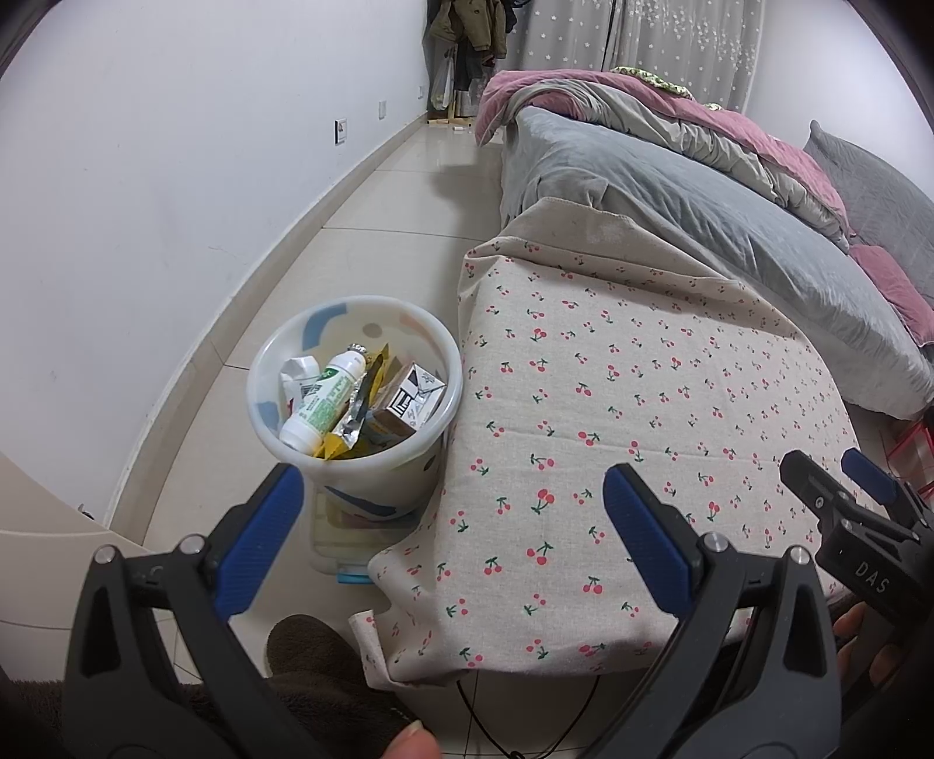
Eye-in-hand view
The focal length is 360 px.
Were the small carton at column 410, row 399 and the white plastic bin at column 358, row 320 placed side by side, the wider one would be the white plastic bin.
From the white plastic bin at column 358, row 320, the spot where the small carton at column 410, row 399 is lies, in the camera's frame, 6.5 cm to the right, 7.2 cm down and 9.4 cm back.
